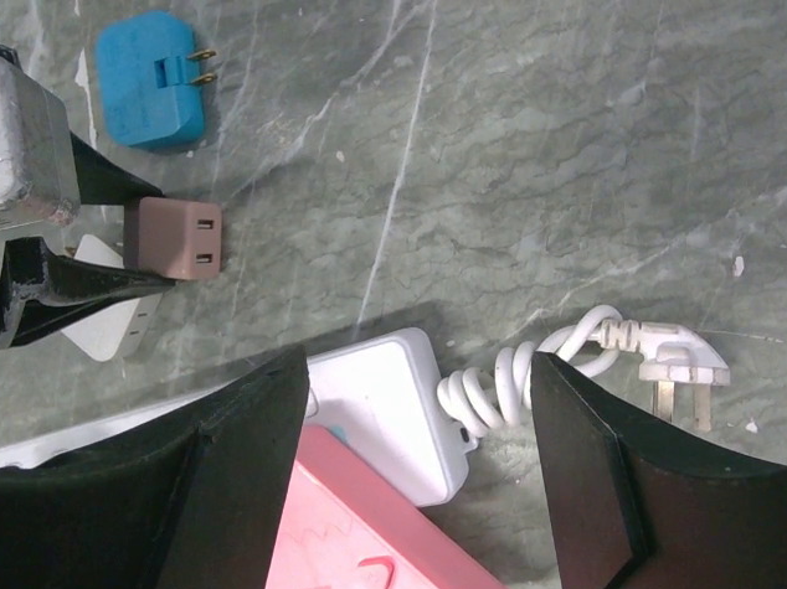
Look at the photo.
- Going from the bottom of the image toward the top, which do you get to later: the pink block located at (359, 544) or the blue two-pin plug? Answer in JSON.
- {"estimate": "the blue two-pin plug"}
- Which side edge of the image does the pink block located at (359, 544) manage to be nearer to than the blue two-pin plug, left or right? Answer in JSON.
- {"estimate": "right"}
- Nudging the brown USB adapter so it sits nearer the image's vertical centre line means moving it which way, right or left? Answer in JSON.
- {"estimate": "right"}
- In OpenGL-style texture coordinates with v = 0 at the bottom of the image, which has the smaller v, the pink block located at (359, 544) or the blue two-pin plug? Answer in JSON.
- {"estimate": "the pink block"}
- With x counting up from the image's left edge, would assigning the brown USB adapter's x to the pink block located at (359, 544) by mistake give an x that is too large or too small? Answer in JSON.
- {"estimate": "too small"}
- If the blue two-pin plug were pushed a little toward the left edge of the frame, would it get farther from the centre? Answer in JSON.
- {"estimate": "yes"}
